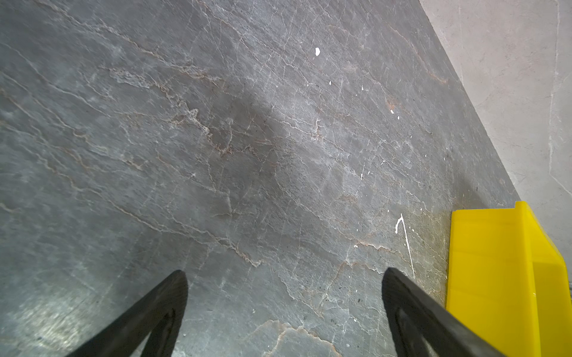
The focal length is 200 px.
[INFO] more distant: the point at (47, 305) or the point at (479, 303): point at (479, 303)
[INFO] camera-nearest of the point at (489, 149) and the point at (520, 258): point at (520, 258)
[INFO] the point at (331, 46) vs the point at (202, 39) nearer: point at (202, 39)
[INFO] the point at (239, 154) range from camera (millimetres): 153
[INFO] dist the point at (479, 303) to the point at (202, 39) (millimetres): 379
